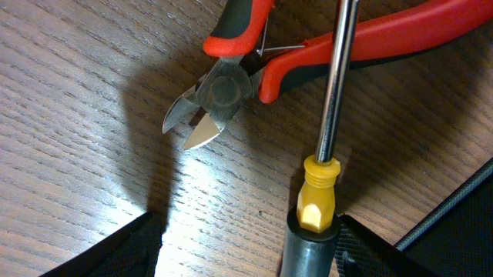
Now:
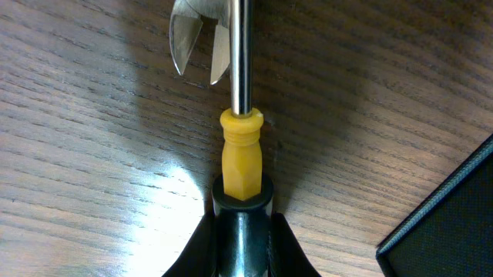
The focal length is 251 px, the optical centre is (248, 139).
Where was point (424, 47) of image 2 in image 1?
[372, 160]
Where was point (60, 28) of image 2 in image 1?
[109, 107]
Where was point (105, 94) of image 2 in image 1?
[129, 157]
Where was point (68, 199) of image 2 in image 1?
[62, 236]
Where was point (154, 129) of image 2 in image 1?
[161, 189]
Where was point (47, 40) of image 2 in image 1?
[95, 113]
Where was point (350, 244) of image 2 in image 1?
out of view
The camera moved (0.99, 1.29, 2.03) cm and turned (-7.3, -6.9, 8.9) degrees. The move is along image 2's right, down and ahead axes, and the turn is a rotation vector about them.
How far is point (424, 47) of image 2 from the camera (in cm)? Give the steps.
Match in image 1: (372, 160)
Lens distortion: small
Without the rotation = (372, 160) rotated by (7.3, 6.9, -8.9) degrees = (412, 105)
Parallax in y = 105 − 47 = 58 px
Pixels from centre = 105 − 139 = -34 px
Depth = (focal length × move down − pixels from centre × move ahead) / parallax = (251 × 1.29 − (-34) × 2.03) / 58 = (323.79 − (-69.02)) / 58 = 392.81 / 58 = 6.8 cm
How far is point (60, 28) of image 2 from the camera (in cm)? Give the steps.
Match in image 1: (109, 107)
Lens distortion: small
Without the rotation = (109, 107) rotated by (7.3, 6.9, -8.9) degrees = (139, 96)
Parallax in x = 139 − 60 = 79 px
Pixels from centre = 139 − 248 = -109 px
Depth = (focal length × move right − pixels from centre × move ahead) / parallax = (251 × 0.99 − (-109) × 2.03) / 79 = (248.49 − (-221.27)) / 79 = 469.76 / 79 = 5.9 cm
